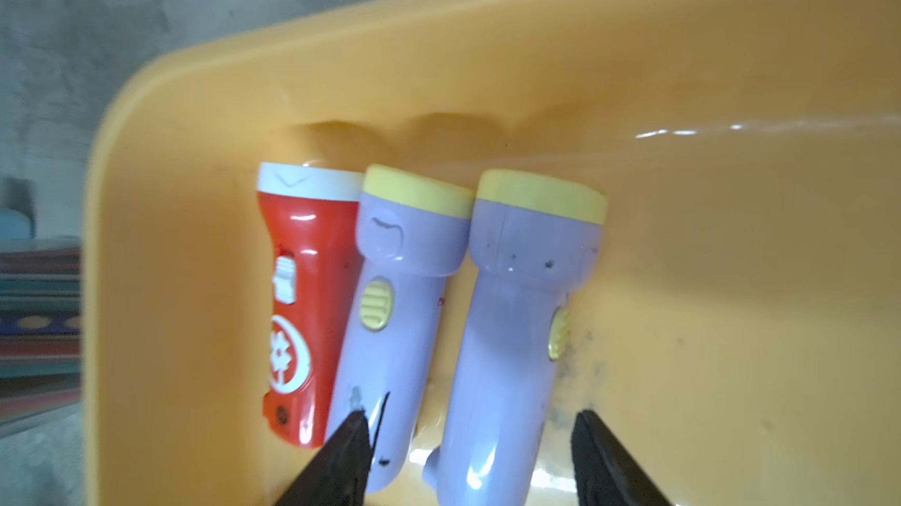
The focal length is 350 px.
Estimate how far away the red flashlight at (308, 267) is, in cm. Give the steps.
Physical size ≈ 11.2 cm
Edges: (306, 446), (310, 167)
Size in the image = √((310 - 306)² + (446 - 167)²) = 279 px
Distance = focal length × physical size / size in the image = 350 × 11.2 / 279 = 14.1 cm
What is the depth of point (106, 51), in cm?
24.0
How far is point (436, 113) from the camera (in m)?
0.14
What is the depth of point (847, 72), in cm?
10.4
